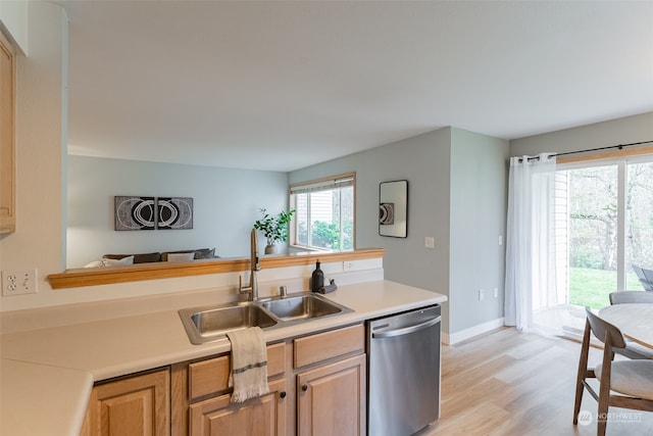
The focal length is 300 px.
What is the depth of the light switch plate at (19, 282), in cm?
134.7
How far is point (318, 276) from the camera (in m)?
2.039
